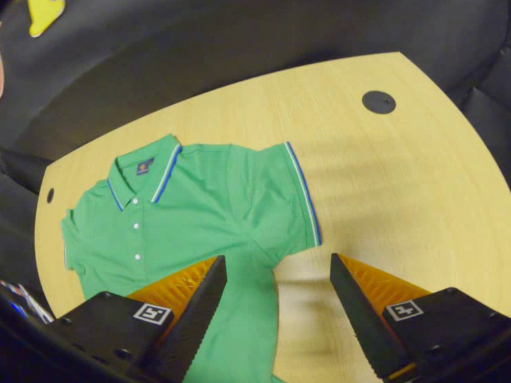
- If this photo were printed and then turned round through a full circle, which side would the collar be on, right or left?
- Left.
- If you ran np.fliplr on the photo, which side would the collar appear on, right or left?
- Right.
